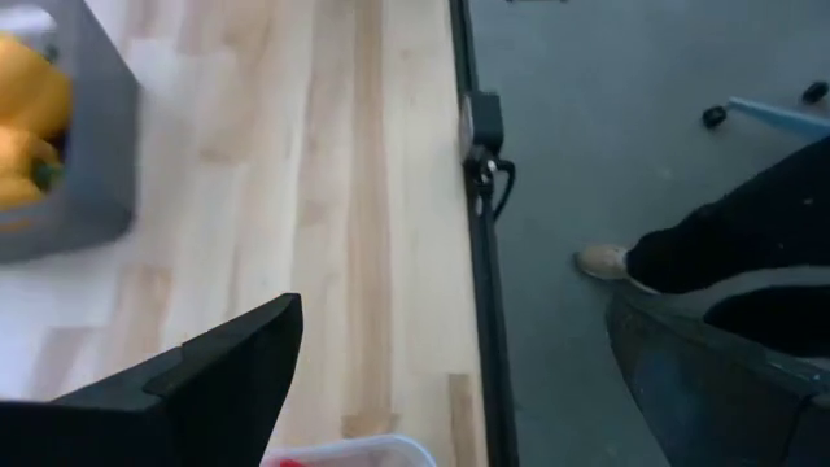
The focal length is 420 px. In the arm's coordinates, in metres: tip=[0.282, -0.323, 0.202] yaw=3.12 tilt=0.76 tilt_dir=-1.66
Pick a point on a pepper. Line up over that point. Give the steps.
Pepper: at (30, 162)
Going straight down, the gripper lands at: (414, 378)
Offset right in the image ~ -0.278 m
Offset up in the image ~ 0.141 m
Image right, in the arm's axes = (cos(yaw), sin(yaw)) = (cos(3.12), sin(3.12)) = (-1.000, 0.022)
Image up, in the arm's axes = (-sin(yaw), cos(yaw)) = (-0.022, -1.000)
Move = offset right * image right + offset up * image up = -0.278 * (-1.000, 0.022) + 0.141 * (-0.022, -1.000) = (0.275, -0.147) m
New position = tip + move = (0.282, -0.323) + (0.275, -0.147) = (0.557, -0.470) m
Distance to move = sqrt(0.275**2 + (-0.147)**2) = 0.312 m
Lined up before moving (within 0.02 m)? 0.312 >= 0.02, so no
